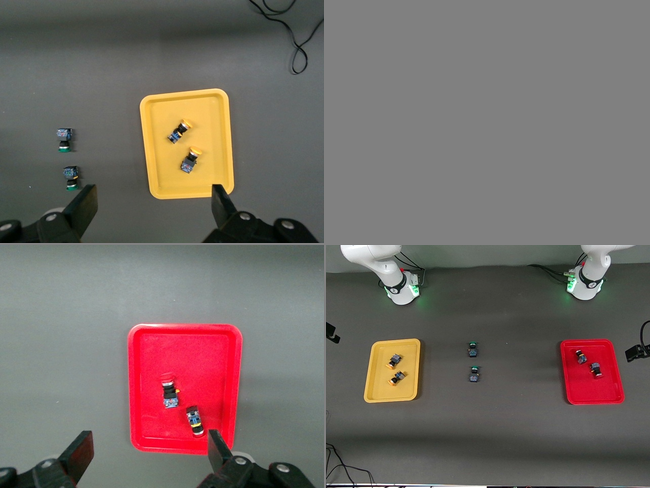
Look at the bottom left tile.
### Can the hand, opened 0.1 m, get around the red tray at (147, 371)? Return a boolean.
False

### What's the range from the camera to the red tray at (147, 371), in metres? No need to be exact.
Approximately 0.50 m

